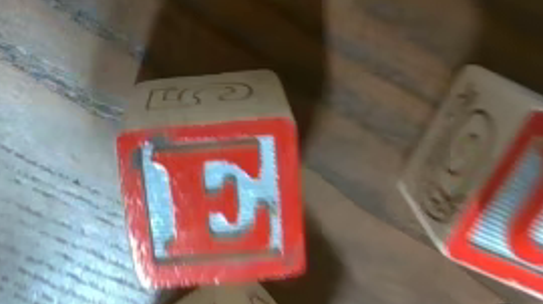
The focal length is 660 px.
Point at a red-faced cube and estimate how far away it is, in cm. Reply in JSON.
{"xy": [208, 152], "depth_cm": 10.8}
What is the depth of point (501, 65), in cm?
13.4
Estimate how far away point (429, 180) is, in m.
0.127
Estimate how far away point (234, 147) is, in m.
0.108
